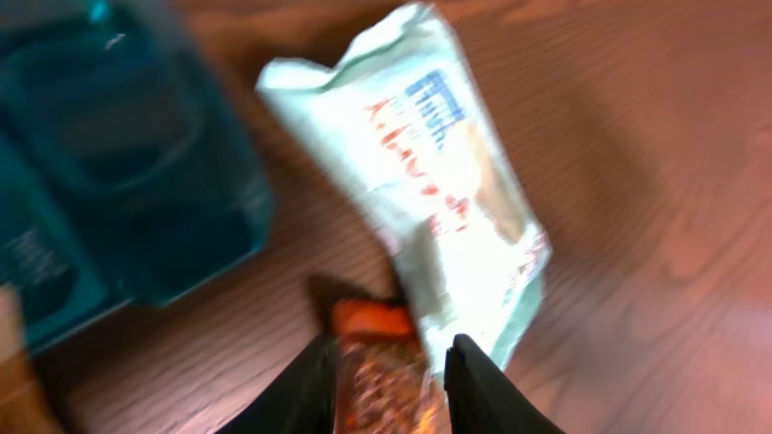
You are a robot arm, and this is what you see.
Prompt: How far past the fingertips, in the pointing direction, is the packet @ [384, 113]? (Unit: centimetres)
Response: 3.1

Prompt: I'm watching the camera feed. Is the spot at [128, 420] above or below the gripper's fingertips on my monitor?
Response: below

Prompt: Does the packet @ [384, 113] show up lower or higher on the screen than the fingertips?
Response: higher

